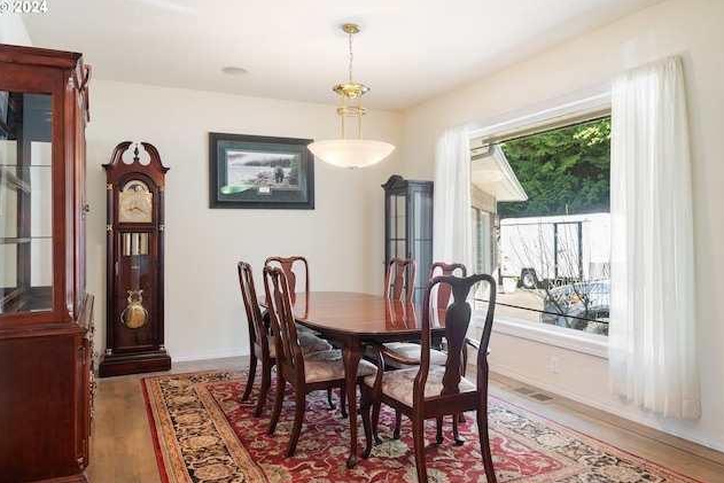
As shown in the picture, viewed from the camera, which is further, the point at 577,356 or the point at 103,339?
the point at 103,339

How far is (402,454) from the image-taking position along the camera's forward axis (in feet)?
9.00

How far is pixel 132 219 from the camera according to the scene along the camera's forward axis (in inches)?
175

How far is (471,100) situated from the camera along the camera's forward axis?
4.76m

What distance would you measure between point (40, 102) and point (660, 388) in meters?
3.55

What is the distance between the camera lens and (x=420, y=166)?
560 cm

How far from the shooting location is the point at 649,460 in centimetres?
268

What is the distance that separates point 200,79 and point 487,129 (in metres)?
2.60

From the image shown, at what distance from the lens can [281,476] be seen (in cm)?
249

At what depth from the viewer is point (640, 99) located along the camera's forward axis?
315 centimetres

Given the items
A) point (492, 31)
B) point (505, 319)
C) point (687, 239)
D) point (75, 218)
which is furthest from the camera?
point (505, 319)

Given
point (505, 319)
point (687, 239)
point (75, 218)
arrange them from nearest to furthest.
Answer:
point (75, 218) < point (687, 239) < point (505, 319)

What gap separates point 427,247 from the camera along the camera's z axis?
5.19m

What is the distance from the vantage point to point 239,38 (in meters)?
3.64

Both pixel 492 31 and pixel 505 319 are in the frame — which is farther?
pixel 505 319

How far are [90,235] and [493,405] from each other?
3.64m

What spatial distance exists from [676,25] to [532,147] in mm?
1487

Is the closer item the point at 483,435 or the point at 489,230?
the point at 483,435

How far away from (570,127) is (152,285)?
146 inches

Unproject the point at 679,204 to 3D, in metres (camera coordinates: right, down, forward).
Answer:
(1.82, -0.21, 2.95)

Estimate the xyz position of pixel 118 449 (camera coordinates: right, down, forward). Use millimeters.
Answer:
(-1329, 1134, 2817)

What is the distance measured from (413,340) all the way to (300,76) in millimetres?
2805

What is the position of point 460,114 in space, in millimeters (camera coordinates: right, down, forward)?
(936, -1208, 4896)
